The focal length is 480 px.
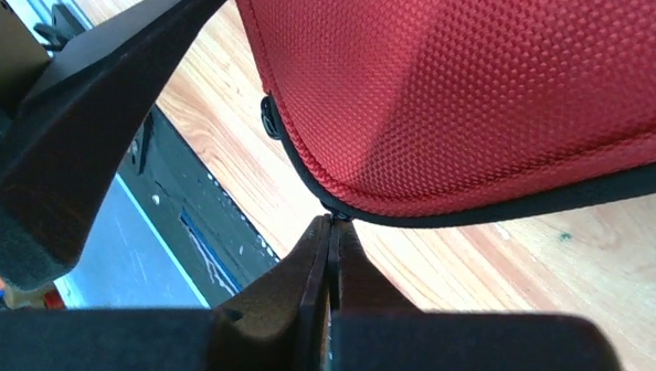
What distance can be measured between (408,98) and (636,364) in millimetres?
149

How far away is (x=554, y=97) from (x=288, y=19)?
2.63 inches

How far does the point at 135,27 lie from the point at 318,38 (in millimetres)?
50

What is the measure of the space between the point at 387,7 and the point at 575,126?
0.044 meters

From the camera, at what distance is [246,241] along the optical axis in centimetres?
34.9

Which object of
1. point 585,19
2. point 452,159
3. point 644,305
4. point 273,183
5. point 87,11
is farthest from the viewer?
point 87,11

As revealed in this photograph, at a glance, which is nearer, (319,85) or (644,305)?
(319,85)

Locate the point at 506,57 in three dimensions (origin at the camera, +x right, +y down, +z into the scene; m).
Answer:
(0.032, -0.023, 0.082)

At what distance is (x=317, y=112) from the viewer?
0.390 feet

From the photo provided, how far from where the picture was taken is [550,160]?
0.275ft

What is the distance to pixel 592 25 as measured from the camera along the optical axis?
72 millimetres

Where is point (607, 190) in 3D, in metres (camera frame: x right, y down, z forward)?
(0.049, 0.001, 0.080)

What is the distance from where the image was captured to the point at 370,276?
0.096 metres

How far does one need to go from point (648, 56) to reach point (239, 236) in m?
0.314

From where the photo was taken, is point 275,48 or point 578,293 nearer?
point 275,48

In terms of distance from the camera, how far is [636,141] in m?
0.072

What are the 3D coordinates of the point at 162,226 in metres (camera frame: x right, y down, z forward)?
(-0.149, 0.037, 0.442)

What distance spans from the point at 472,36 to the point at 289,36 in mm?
50

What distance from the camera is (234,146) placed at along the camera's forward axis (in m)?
0.328

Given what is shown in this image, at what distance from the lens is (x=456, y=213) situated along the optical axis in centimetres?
10.3

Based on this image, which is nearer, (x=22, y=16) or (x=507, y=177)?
(x=507, y=177)

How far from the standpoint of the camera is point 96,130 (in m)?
0.108

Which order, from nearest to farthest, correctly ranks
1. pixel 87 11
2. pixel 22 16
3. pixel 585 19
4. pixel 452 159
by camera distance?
pixel 585 19 → pixel 452 159 → pixel 87 11 → pixel 22 16
